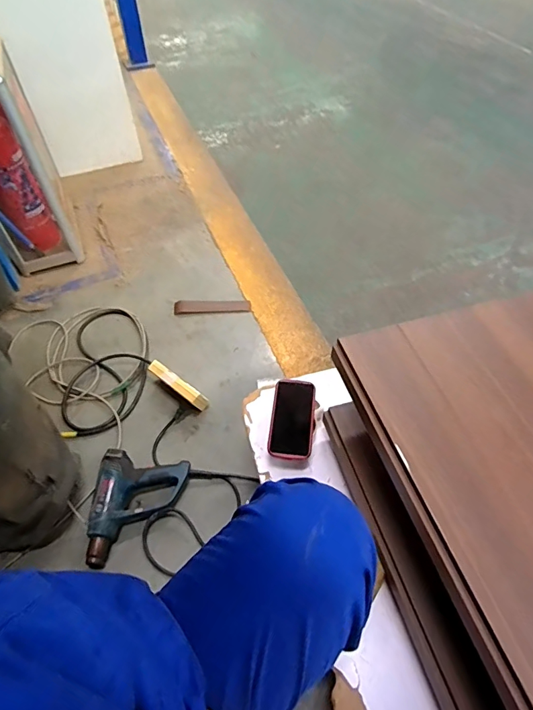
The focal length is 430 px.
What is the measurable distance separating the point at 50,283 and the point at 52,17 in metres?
0.937

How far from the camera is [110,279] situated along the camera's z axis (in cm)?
144.6

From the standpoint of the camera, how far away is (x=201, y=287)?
1.382m

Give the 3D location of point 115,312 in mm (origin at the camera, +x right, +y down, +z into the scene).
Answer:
(-462, -130, 1331)

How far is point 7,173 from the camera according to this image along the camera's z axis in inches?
50.65

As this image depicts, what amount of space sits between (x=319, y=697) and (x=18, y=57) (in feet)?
6.769

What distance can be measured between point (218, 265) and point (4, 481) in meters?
0.883

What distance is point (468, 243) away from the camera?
1531 millimetres

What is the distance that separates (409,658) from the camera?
0.640 m

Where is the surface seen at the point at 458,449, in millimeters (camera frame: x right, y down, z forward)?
(262, 129, 591)

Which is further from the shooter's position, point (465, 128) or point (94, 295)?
point (465, 128)

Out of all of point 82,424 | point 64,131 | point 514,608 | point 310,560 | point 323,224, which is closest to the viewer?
point 310,560

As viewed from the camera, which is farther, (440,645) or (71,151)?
(71,151)

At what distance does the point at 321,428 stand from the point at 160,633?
56.9 cm

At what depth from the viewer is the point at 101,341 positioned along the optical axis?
1.268 metres

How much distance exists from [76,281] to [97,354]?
14.30 inches

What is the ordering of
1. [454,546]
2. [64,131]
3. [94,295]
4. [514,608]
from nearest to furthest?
1. [514,608]
2. [454,546]
3. [94,295]
4. [64,131]

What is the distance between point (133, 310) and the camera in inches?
52.86

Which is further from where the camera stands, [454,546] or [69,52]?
[69,52]

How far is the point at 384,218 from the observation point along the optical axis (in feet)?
5.305

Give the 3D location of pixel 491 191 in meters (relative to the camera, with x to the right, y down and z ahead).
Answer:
(0.890, -0.648, 1.715)

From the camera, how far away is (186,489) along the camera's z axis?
991 mm

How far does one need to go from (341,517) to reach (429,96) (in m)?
2.540
